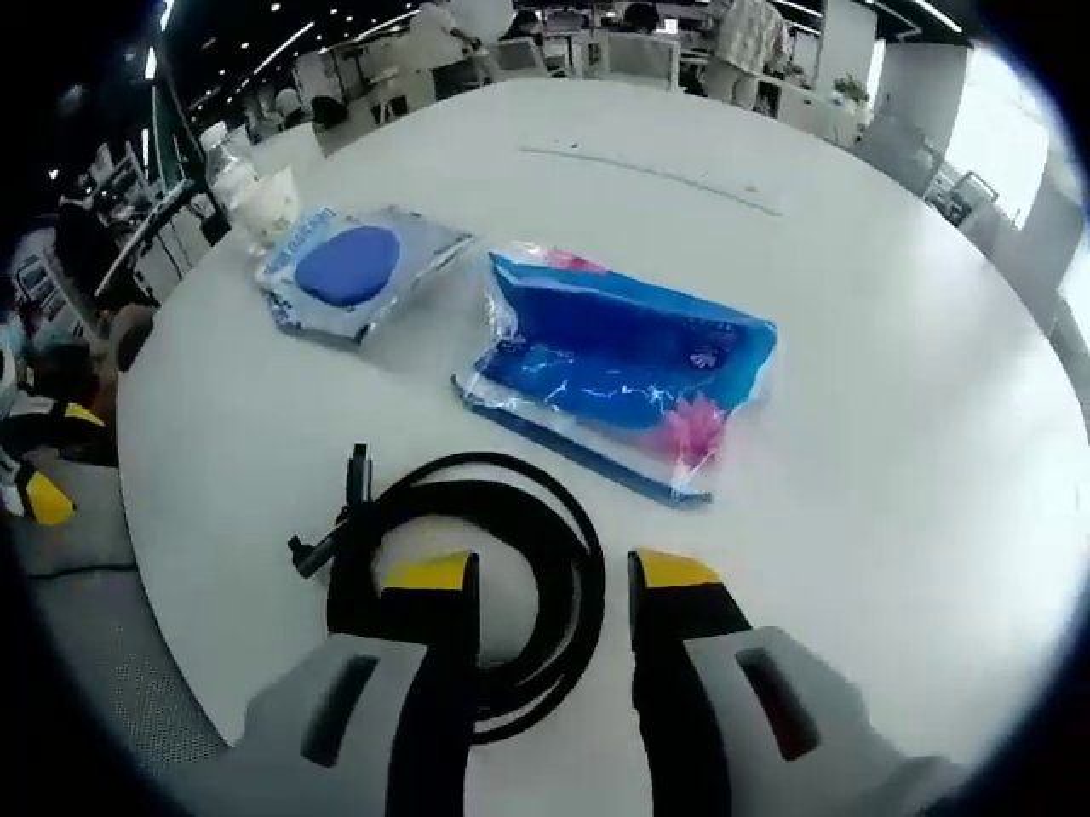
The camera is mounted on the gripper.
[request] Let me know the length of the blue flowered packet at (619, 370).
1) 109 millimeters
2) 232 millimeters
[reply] 1
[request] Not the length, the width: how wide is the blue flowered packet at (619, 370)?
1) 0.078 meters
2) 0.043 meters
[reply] 1
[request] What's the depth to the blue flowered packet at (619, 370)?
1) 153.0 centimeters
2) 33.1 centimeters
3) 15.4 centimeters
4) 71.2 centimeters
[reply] 3
